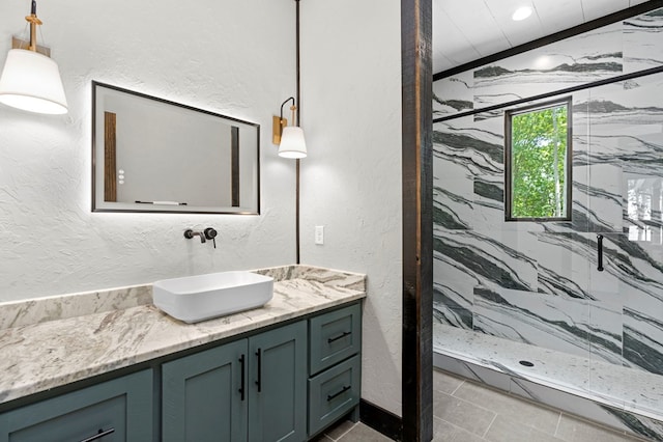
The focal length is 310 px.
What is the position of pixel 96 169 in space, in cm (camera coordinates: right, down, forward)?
(-107, -23, 142)

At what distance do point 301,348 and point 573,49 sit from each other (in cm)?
307

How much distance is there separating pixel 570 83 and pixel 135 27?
309cm

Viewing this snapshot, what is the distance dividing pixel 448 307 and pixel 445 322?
0.16 metres

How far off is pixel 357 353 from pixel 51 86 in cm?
187

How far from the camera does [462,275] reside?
3174 mm

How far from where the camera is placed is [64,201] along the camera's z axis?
1.34 meters

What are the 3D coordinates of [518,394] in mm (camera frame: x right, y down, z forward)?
(1272, 1181, 2129)

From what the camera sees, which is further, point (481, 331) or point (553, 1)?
point (481, 331)

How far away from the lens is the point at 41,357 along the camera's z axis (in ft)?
3.16

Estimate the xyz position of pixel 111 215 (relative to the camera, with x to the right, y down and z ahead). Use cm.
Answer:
(-103, -3, 147)

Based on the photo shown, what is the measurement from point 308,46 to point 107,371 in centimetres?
218

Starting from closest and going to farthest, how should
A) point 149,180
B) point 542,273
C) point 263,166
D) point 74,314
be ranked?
point 74,314 < point 149,180 < point 263,166 < point 542,273

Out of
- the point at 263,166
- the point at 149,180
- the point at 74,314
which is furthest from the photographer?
the point at 263,166

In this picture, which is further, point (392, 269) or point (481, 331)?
point (481, 331)

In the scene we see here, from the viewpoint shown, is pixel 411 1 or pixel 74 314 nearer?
pixel 74 314

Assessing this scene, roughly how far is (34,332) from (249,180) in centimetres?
121

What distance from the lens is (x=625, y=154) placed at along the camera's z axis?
2.32 m

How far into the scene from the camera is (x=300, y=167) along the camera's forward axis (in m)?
2.24

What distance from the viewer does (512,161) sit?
2.92m

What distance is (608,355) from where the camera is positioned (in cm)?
239

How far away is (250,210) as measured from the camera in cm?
199

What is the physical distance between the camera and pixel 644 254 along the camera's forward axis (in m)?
2.25
